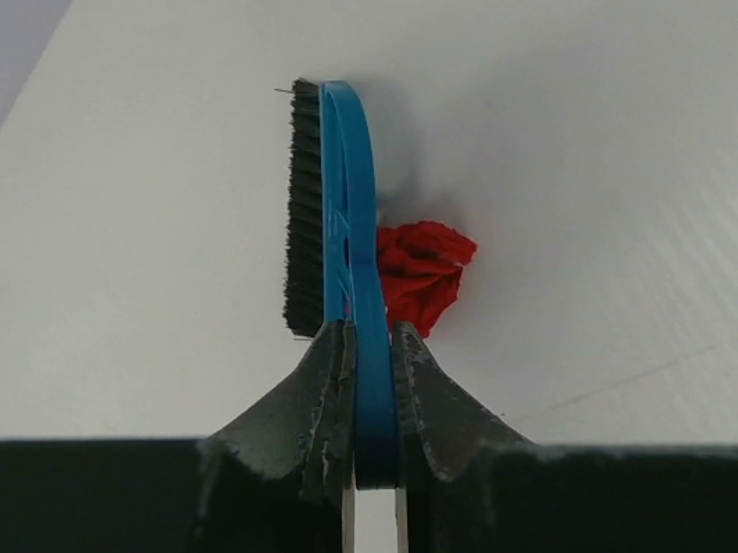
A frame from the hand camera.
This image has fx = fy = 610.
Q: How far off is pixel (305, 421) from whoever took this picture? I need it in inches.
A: 3 in
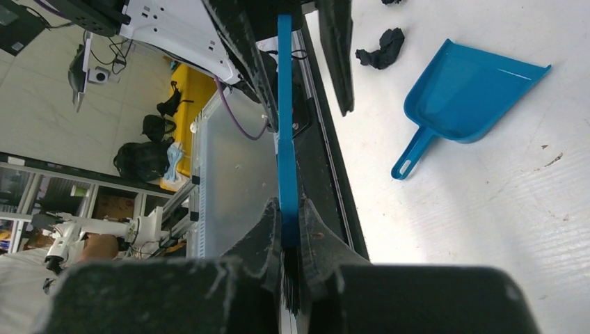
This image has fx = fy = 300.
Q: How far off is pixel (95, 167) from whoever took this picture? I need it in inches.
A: 97 in
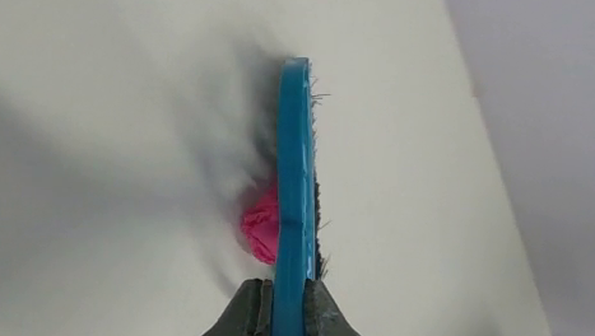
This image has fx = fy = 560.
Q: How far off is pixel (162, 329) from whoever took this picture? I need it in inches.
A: 8 in
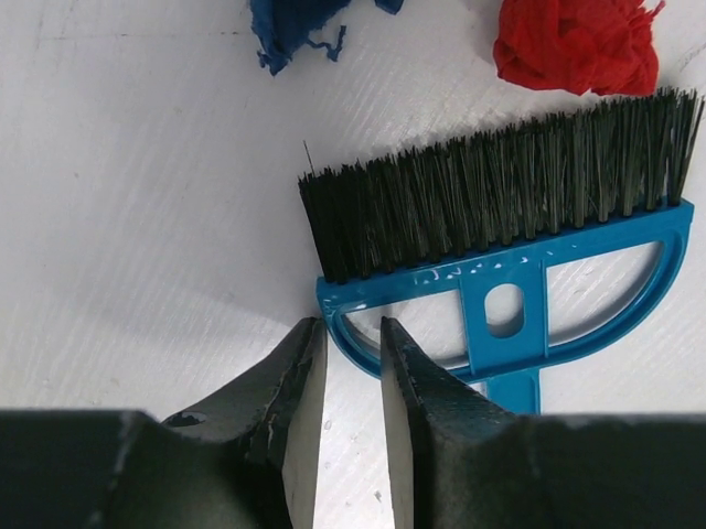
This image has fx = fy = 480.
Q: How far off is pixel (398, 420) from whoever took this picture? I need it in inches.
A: 4 in
